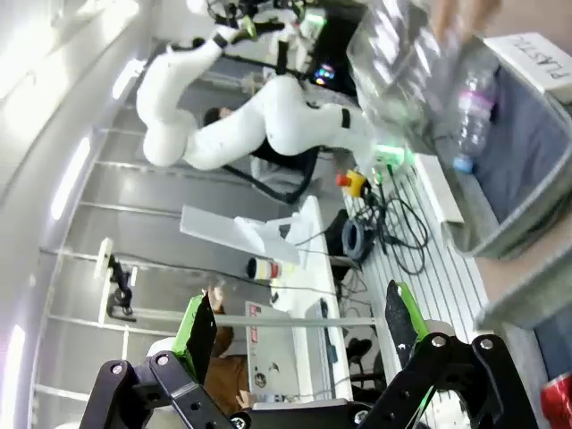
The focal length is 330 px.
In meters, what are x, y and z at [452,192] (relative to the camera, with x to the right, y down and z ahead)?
(0.240, -0.044, 0.409)

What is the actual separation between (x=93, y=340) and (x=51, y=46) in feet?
8.46

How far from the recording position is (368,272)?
2.868 ft

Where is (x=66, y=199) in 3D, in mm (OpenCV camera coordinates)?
(-2132, -244, 2766)

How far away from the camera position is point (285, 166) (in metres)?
2.11

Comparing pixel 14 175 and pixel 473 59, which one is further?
pixel 14 175

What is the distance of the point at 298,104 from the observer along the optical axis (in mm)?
683

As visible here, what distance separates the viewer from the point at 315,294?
0.96 metres

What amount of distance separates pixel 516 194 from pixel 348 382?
616 mm

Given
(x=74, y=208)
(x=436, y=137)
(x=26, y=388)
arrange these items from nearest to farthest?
1. (x=436, y=137)
2. (x=26, y=388)
3. (x=74, y=208)

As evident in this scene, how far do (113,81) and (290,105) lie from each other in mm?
3895

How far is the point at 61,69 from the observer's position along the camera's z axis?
2.29 metres

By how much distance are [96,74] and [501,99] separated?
392.1 cm

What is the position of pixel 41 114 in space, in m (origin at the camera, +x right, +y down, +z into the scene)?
(-2.041, -0.935, 2.139)

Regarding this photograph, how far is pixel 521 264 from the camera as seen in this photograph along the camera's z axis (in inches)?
12.54

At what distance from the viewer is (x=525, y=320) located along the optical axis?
0.909 feet

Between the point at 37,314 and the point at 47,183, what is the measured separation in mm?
1168

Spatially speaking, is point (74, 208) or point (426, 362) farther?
point (74, 208)

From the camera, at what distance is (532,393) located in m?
0.24

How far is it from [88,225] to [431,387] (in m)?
3.30

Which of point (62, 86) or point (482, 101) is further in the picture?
point (62, 86)

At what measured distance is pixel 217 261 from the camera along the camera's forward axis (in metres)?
3.00

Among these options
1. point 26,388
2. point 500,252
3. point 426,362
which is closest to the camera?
point 426,362
